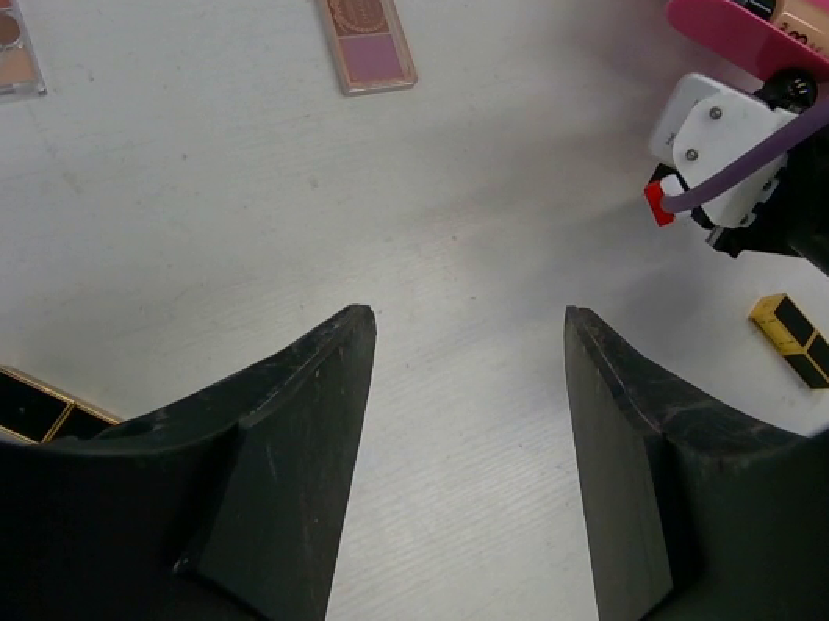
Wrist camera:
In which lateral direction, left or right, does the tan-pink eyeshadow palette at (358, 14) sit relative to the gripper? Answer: Left
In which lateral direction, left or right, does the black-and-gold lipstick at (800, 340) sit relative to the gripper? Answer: Right
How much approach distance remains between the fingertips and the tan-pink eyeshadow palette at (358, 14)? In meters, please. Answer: 0.277 meters
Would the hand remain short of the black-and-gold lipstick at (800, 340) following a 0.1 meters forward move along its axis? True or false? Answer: True
